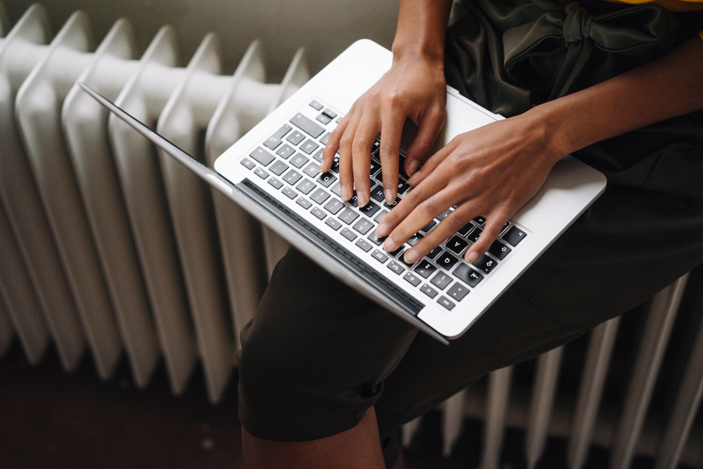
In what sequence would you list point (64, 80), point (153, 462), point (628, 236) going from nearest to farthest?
point (628, 236) < point (64, 80) < point (153, 462)

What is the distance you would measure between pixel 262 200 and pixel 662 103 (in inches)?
14.7

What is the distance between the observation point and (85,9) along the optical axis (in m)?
1.01

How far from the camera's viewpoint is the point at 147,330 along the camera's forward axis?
1.10 metres

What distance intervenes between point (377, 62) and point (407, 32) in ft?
0.16

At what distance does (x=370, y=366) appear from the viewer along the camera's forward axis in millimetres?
529

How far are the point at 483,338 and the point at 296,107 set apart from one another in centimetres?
32

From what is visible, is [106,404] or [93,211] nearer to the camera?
[93,211]

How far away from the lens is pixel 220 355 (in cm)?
107

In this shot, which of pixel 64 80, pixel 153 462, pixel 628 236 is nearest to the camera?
pixel 628 236

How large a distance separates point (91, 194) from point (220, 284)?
0.27 metres

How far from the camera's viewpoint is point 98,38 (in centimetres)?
106

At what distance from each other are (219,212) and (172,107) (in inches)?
6.4

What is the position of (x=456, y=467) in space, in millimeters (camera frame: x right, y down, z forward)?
(205, 456, 1106)

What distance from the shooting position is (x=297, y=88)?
0.82 meters

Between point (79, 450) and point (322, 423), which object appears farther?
point (79, 450)

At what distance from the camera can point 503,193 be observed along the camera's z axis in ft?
1.68

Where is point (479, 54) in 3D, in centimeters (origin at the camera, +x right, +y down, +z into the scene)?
(14, -19, 60)

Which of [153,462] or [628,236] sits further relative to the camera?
[153,462]

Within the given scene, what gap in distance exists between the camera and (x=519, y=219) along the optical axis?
52 cm

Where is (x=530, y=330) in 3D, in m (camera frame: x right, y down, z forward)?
(0.18, 0.10, 0.58)

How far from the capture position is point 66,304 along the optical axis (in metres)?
1.11

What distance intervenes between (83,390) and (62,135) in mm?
611
